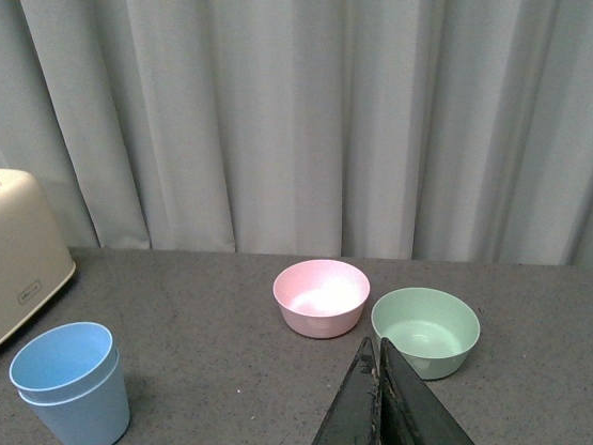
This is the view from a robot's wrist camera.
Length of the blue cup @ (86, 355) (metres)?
0.117 m
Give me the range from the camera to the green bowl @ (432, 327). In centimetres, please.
52.5 cm
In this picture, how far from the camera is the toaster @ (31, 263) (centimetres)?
53.2 cm
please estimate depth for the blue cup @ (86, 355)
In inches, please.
15.5 in
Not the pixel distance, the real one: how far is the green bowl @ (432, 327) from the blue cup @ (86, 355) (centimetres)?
37.7 cm
